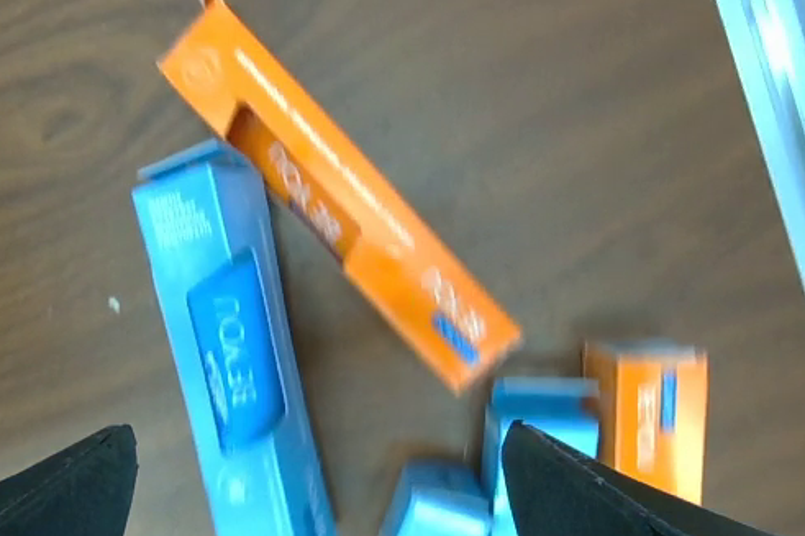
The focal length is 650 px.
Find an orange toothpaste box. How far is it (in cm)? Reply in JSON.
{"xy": [220, 68], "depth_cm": 21.7}
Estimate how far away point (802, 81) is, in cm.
25.3
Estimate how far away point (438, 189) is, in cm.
25.8
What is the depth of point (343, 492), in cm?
28.1
